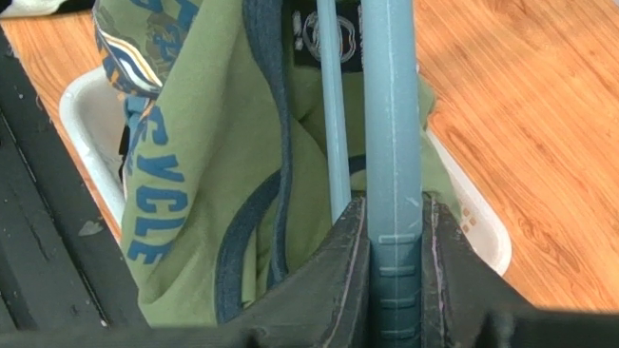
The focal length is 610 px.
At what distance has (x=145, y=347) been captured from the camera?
0.04 meters

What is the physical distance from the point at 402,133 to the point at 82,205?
1.851 feet

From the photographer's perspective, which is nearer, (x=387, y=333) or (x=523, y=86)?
(x=387, y=333)

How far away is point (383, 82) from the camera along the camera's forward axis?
11.8cm

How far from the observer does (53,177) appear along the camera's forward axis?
0.64 metres

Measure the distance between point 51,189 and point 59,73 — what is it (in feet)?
0.43

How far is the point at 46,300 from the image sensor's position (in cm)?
57.4

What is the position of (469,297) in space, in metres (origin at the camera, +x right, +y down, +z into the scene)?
(0.022, 0.017, 0.084)

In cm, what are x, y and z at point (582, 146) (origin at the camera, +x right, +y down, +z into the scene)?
(32.5, -3.2, 69.3)

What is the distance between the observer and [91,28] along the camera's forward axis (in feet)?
2.32

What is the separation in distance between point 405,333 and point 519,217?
57.3cm

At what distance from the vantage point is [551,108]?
712mm

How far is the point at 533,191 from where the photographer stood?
66.1 centimetres

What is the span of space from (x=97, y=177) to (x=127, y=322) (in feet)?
0.48

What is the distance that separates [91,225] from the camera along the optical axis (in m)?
0.62

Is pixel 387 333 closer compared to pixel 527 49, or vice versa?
pixel 387 333

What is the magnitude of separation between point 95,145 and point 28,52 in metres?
0.21

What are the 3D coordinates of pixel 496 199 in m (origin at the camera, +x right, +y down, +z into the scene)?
(0.206, 0.028, 0.654)

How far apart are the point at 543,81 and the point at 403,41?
67.5cm

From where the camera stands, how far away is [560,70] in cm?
73.9
